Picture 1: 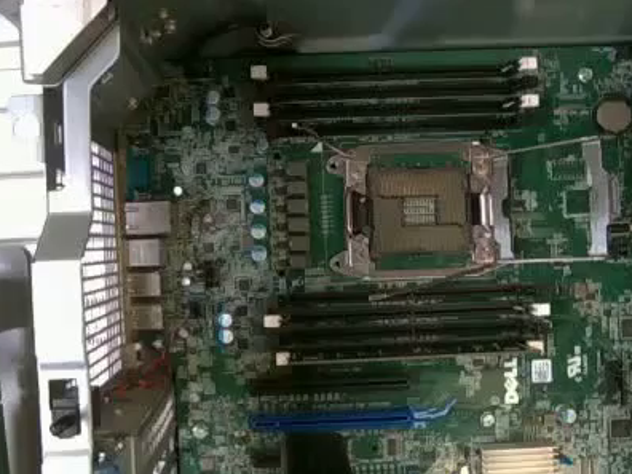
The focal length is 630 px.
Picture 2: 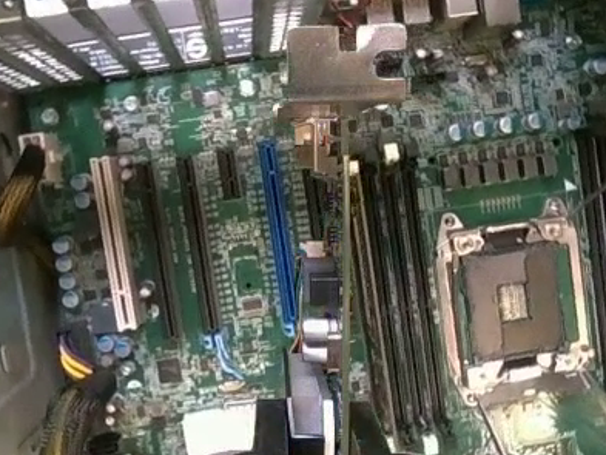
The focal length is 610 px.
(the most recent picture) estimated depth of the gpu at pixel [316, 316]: 14.5 cm.
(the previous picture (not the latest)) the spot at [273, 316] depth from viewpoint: 33.7 cm.
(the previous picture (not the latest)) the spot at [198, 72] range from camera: 35.3 cm.
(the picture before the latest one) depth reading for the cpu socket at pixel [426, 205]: 36.0 cm.
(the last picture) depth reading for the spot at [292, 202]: 30.9 cm.
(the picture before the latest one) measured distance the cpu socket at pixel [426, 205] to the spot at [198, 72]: 14.8 cm.
